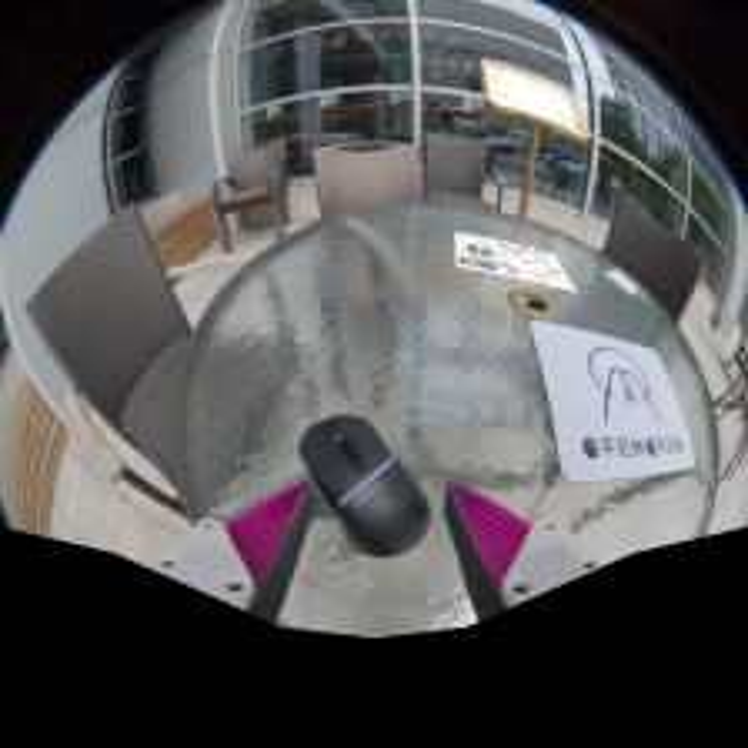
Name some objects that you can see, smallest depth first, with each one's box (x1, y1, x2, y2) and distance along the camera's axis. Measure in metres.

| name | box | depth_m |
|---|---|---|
| gray wicker chair | [314, 140, 424, 217] | 1.077 |
| gray wicker chair | [424, 134, 494, 210] | 1.893 |
| wooden bench | [150, 200, 217, 270] | 2.162 |
| gray wicker chair | [210, 137, 287, 254] | 2.167 |

